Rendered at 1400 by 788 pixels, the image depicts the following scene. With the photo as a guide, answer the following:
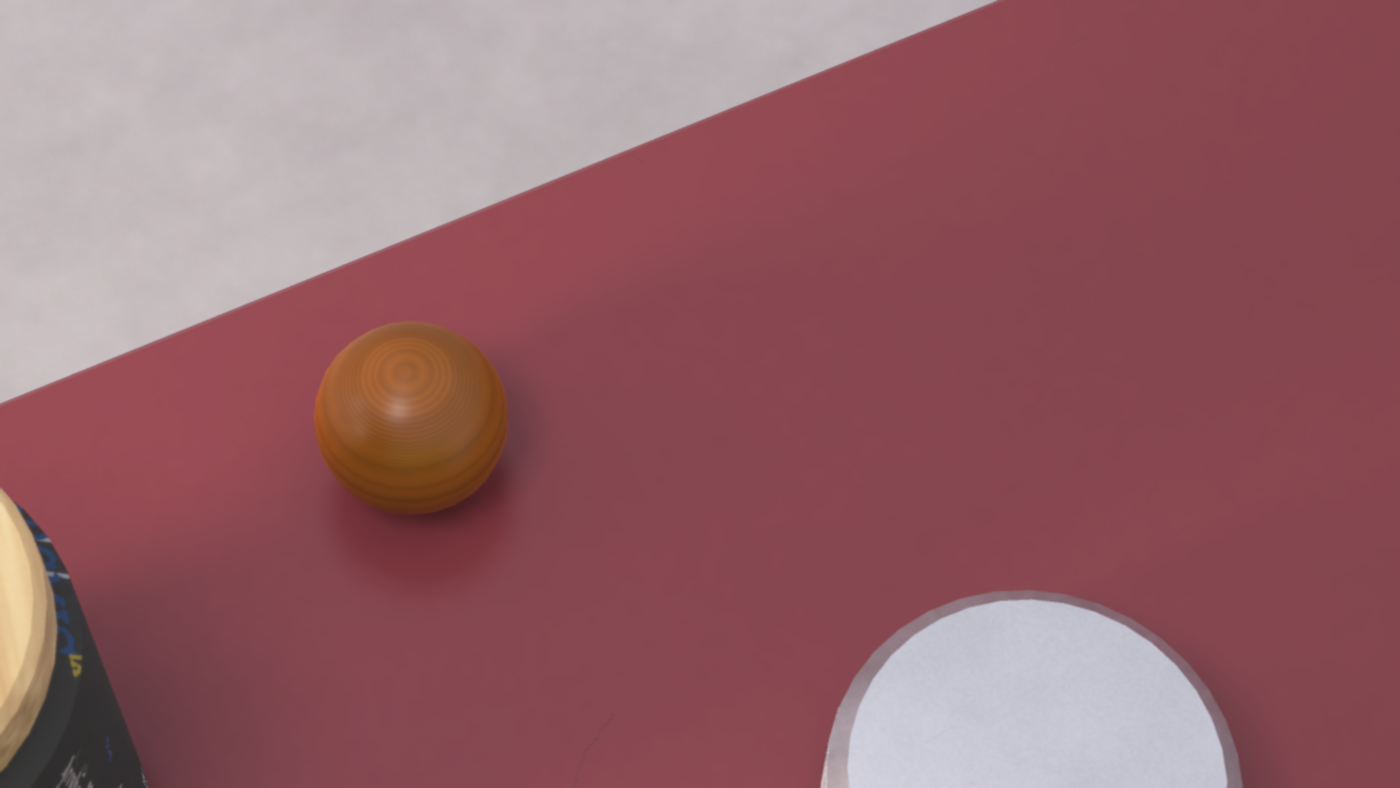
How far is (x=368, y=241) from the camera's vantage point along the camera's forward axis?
1509 mm

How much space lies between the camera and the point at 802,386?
673 mm

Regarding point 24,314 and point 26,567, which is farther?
point 24,314

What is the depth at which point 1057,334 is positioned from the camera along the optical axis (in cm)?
68.2

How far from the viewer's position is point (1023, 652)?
23.83 inches

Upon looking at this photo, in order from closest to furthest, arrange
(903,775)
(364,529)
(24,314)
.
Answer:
(903,775), (364,529), (24,314)

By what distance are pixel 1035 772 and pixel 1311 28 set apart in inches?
9.02

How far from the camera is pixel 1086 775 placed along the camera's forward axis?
593 millimetres

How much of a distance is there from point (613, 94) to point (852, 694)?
3.221 feet

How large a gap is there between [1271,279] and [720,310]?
0.428 feet

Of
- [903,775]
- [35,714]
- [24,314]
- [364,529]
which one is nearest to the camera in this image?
[35,714]

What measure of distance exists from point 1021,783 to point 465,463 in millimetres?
137

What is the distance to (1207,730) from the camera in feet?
1.963

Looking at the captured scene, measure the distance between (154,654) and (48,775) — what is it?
117 mm

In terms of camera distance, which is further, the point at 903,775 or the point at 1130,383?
the point at 1130,383

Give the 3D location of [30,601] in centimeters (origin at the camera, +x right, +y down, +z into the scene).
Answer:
(-11.7, 3.6, 51.1)

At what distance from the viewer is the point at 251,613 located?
643 millimetres

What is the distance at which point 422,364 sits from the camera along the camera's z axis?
0.625 metres

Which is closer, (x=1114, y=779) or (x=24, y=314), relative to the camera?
(x=1114, y=779)

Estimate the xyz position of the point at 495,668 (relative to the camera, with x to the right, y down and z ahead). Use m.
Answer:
(-0.045, 0.060, 0.638)

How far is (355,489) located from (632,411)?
71 millimetres

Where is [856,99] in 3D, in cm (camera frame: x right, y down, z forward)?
(3.8, -7.2, 71.1)

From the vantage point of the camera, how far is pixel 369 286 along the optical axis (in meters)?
0.683
